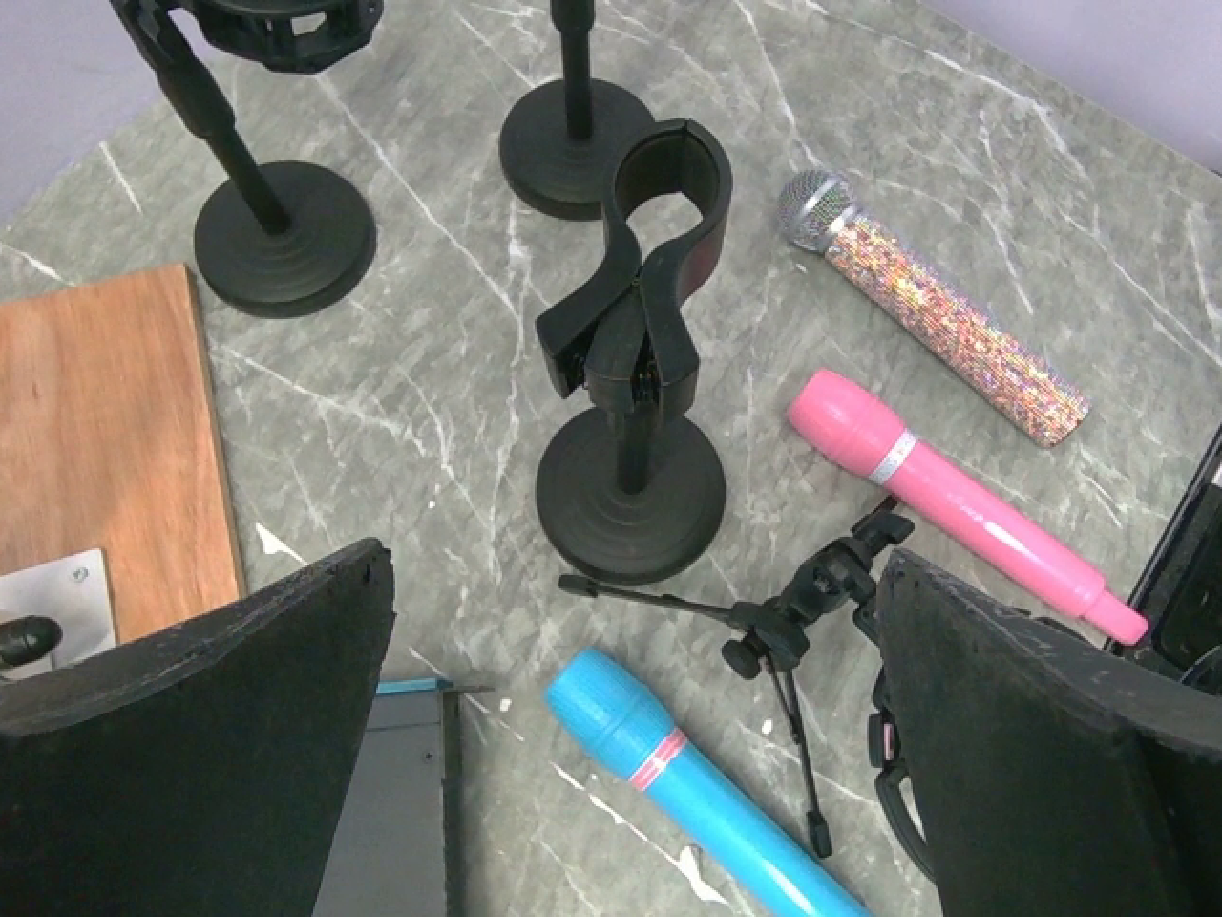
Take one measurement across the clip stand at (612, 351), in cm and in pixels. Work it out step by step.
Physical size ~ 4.7 cm
Endpoints: (544, 350), (695, 353)
Size in pixels = sqrt((695 - 544)**2 + (353 - 350)**2) = 151 px
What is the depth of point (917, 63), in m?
0.613
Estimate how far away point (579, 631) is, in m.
0.459
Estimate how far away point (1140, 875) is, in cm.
6.7
